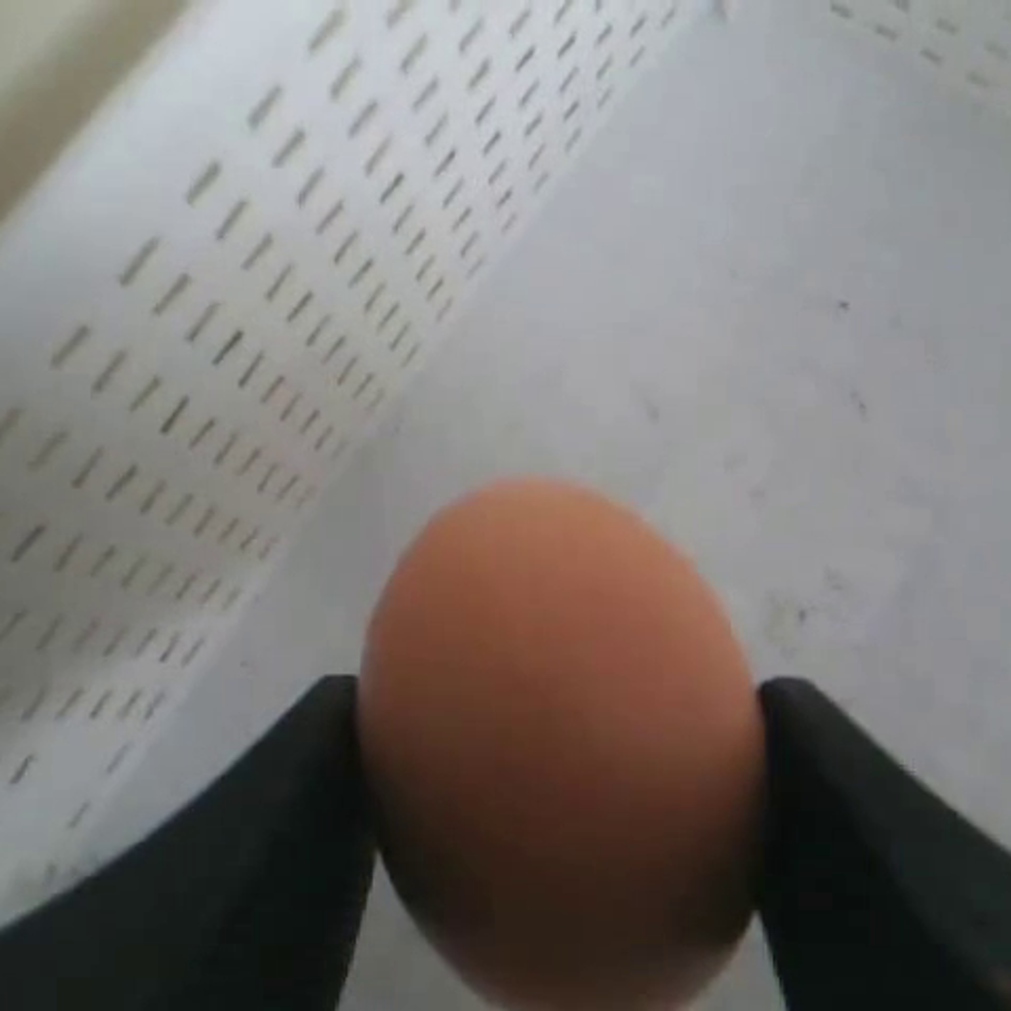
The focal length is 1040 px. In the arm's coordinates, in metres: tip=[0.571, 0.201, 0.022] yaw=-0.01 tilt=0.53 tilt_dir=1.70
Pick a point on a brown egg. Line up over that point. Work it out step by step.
Brown egg: pixel (557, 696)
Spot straight below the gripper: (571, 755)
Gap right in the picture ≈ 0.000 m
Gap up in the picture ≈ 0.008 m
Picture right, in the arm's axes = (cos(yaw), sin(yaw)) = (cos(-0.01), sin(-0.01)) = (1.000, -0.010)
Picture up, in the arm's axes = (-sin(yaw), cos(yaw)) = (0.010, 1.000)
Move = gap right × picture right + gap up × picture up = 0.000 × (1.000, -0.010) + 0.008 × (0.010, 1.000) = (0.000, 0.008) m
Target = tip + move = (0.571, 0.201) + (0.000, 0.008) = (0.571, 0.209) m
Length of the move = √(0.000² + 0.008²) = 0.008 m
Lined up to begin with (within 0.02 m)? 0.008 < 0.02, so yes
